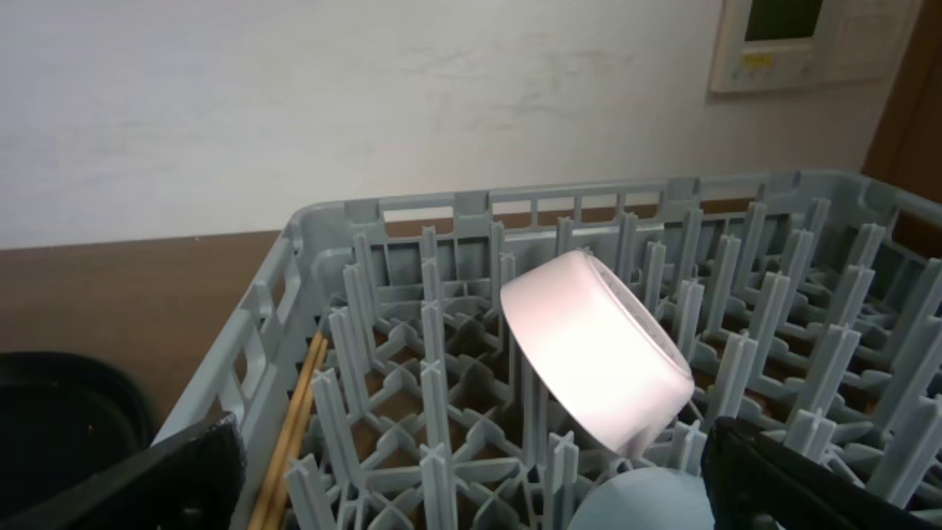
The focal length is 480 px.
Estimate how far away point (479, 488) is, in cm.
25.5
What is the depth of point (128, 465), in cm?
6.9
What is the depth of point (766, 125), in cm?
60.9
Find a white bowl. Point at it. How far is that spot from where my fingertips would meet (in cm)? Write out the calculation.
Where the fingertips would meet: at (465, 439), depth ≈ 9.5 cm
White bowl: at (599, 351), depth ≈ 22.1 cm
Ahead = object depth − fingertip depth = 22.1 − 9.5 = 12.6 cm
Right of the fingertips ≈ 6.2 cm
Down from the fingertips ≈ 0.6 cm
Total distance = √(ahead² + right² + down²) = √(12.6² + 6.2² + 0.6²) = 14.1 cm
